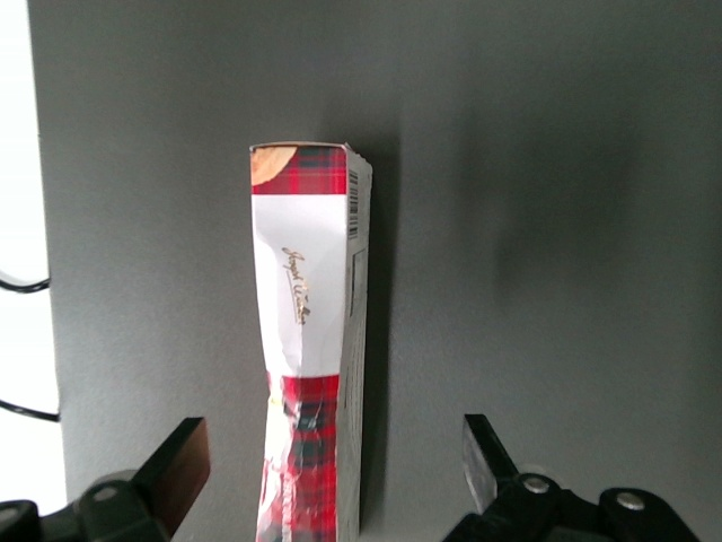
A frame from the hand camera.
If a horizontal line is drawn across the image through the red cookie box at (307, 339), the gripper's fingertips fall below it.
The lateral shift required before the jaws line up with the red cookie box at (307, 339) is 1.1 centimeters left.
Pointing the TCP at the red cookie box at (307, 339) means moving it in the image up.
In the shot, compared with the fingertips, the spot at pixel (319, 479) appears lower.
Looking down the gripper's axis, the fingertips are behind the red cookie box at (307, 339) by 1.6 centimeters.
